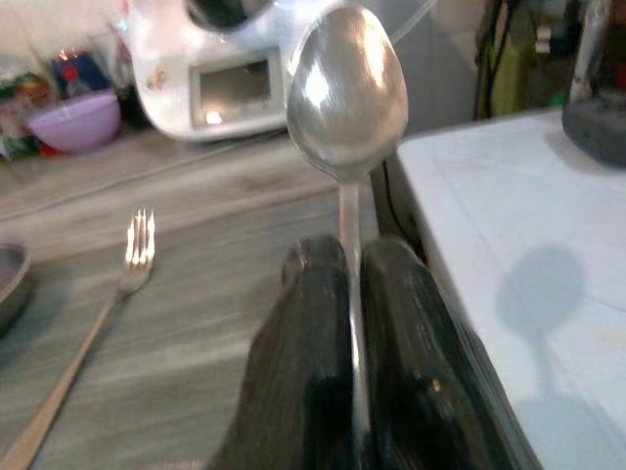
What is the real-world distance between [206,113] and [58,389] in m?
0.347

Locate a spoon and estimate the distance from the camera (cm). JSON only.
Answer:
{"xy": [348, 93], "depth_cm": 12.5}

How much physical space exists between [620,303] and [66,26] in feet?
2.878

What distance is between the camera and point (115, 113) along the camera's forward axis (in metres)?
0.639

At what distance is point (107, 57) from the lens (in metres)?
0.699

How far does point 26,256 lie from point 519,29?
605 millimetres

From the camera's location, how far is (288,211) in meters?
0.324

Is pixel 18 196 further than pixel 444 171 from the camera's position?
Yes

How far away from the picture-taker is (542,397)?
157mm

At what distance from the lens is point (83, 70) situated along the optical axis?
0.695m

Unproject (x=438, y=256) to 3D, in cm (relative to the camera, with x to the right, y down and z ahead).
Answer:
(8.1, 1.8, 25.1)

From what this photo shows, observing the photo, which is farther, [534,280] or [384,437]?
[534,280]

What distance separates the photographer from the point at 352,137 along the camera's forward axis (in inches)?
4.94

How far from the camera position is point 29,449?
0.187m

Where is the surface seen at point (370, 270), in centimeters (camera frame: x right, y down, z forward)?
(1.3, 0.9, 8.4)

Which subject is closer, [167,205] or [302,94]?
[302,94]

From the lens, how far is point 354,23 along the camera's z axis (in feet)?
0.418

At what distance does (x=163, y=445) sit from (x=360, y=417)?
5.56 inches
